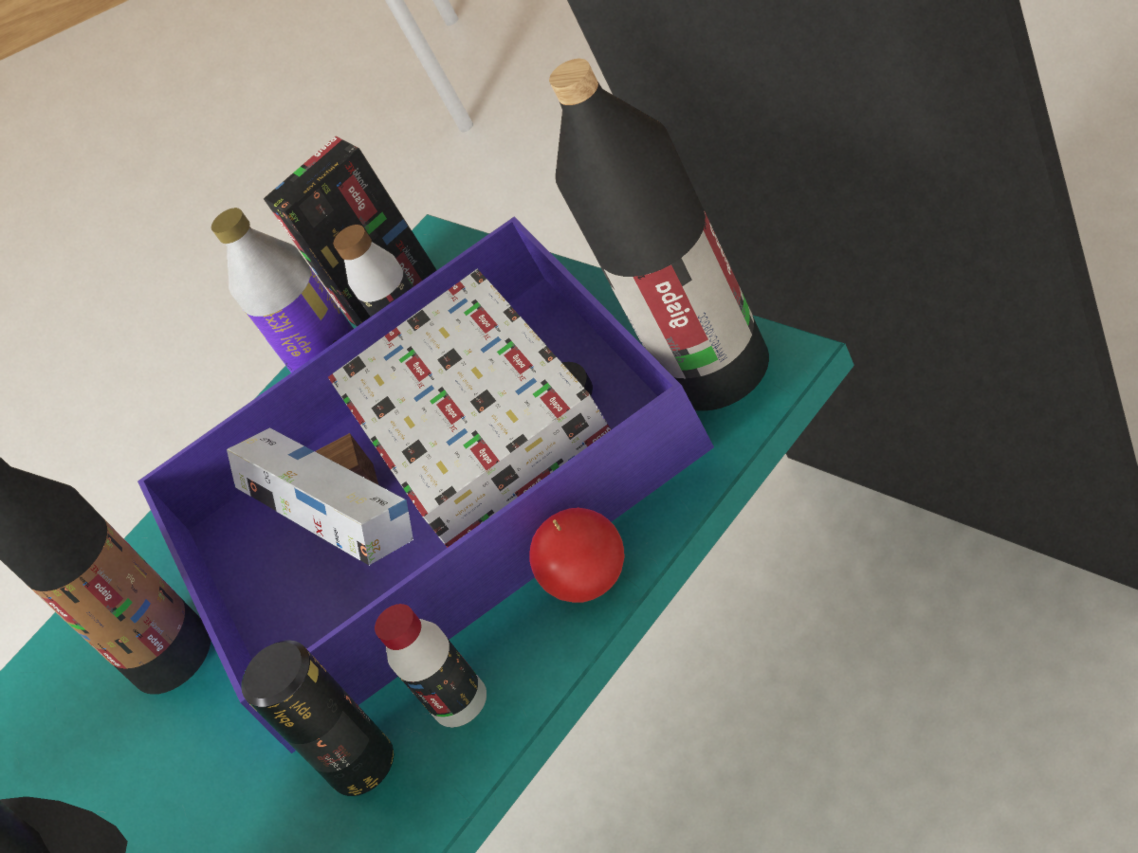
Q1. Distance of the bottle at (431, 666) from the lens, in feet? Just the number.
A1. 3.8

Q2. Is pixel (391, 395) less than 9ft away from where the picture was taken? Reply YES or NO.
A2. YES

Q3. which of pixel (518, 485) and the box at (338, 206) does the camera see from farther away
A3. box at (338, 206)

